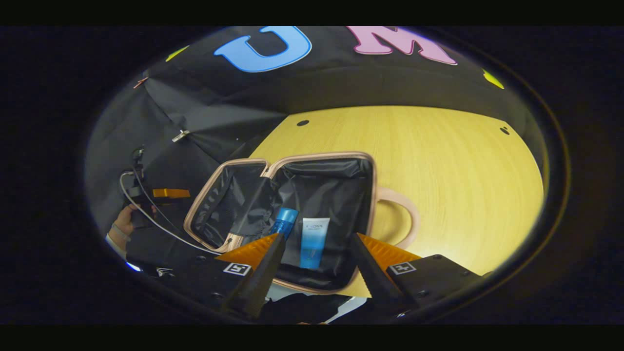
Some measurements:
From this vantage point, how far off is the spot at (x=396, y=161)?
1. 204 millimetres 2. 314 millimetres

2

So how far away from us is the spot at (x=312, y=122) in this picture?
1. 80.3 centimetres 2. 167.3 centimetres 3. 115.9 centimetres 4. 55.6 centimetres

4

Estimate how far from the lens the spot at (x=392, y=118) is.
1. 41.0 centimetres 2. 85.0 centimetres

1

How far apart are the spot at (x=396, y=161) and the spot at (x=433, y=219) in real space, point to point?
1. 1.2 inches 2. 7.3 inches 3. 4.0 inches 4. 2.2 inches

2

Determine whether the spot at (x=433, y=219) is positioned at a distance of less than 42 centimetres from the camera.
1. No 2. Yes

2

